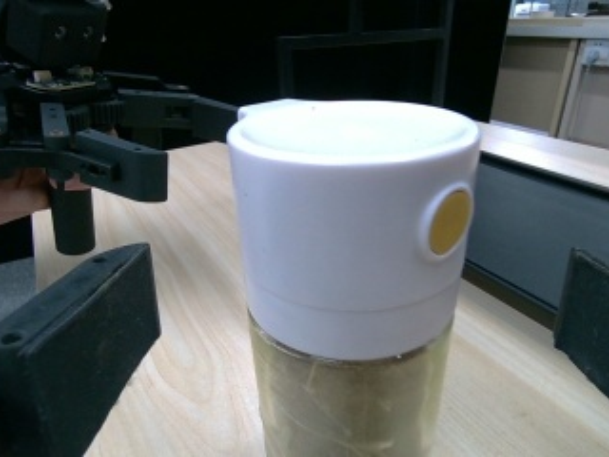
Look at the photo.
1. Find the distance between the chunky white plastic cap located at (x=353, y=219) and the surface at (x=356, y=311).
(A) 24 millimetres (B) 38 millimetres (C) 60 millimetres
A
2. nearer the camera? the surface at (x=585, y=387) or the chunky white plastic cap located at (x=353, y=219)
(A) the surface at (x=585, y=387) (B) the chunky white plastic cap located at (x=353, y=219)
B
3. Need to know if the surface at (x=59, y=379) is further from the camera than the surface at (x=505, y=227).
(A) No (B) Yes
A
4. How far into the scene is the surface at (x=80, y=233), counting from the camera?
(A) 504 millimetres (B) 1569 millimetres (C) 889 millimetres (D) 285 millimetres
D
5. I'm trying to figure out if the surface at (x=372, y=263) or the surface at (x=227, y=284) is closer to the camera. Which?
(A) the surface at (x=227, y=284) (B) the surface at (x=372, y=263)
B
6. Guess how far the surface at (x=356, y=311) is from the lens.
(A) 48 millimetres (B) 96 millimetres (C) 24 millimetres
B
